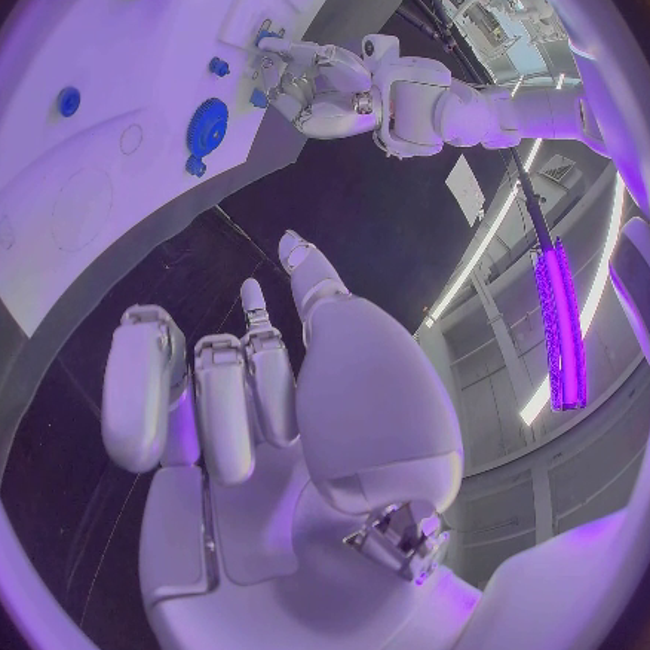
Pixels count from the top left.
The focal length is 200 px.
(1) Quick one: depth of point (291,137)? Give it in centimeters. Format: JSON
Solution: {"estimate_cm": 47}
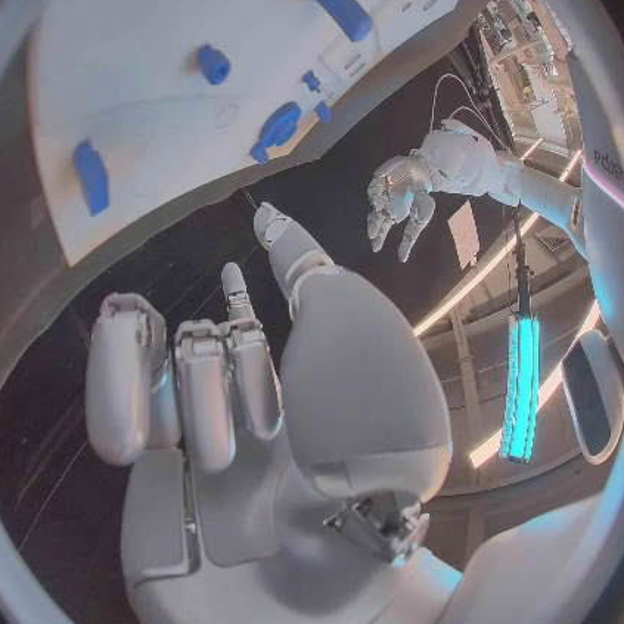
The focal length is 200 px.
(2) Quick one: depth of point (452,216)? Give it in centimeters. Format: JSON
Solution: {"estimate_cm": 103}
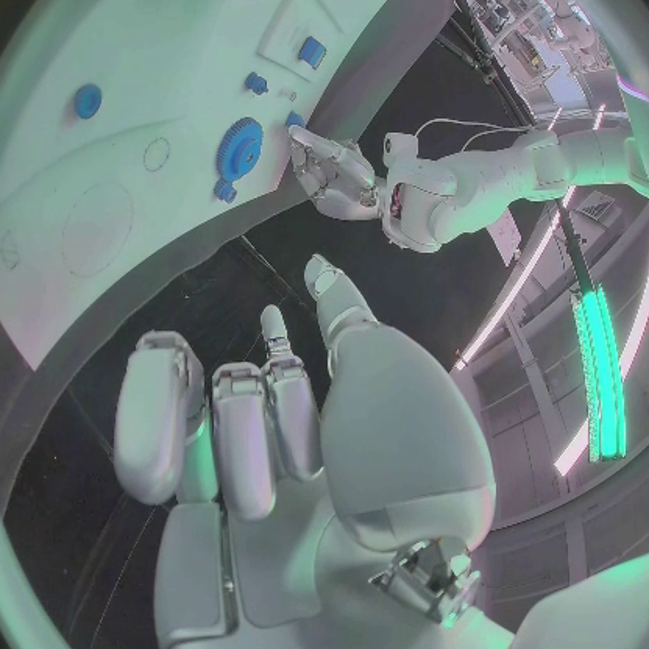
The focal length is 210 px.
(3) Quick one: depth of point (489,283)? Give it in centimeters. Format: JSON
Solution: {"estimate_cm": 100}
